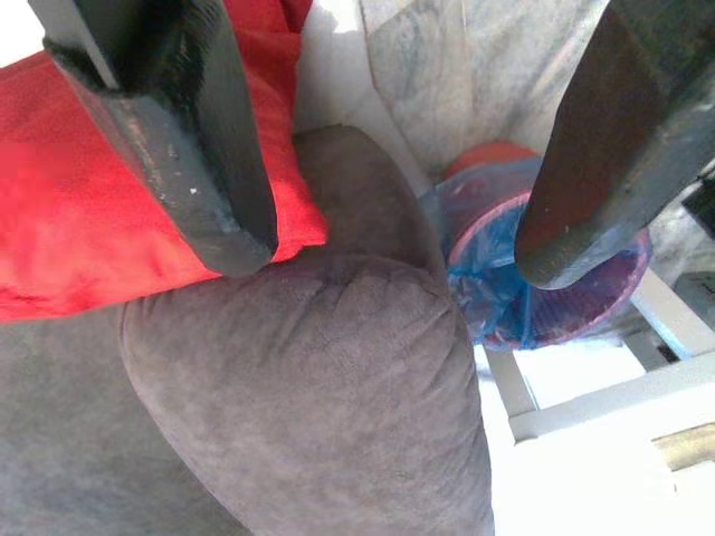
<question>From where the camera sits, does the spot at pixel <465, 207> lie nearer than the spot at pixel <423, 436>? Answer yes or no.</question>
<answer>No.</answer>
<question>distance from the spot at pixel <527, 394> to the spot at pixel <423, 436>? I need it in centimetres.</question>
<answer>The vector from the spot at pixel <527, 394> to the spot at pixel <423, 436> has a length of 51.4 cm.</answer>
<question>Is the spot at pixel <77, 494> more distant from the camera than 29 cm? Answer yes or no.</question>
<answer>Yes.</answer>
<question>Range to the spot at pixel <527, 394>? I need it in centimetres.</question>
<answer>Looking through the camera, the spot at pixel <527, 394> is about 72.9 cm away.</answer>
<question>Compare the depth of the spot at pixel <477, 277> and the spot at pixel <379, 402>. Which is farther?</question>
<answer>Given the spot at pixel <477, 277> and the spot at pixel <379, 402>, the farther one from the lens is the spot at pixel <477, 277>.</answer>
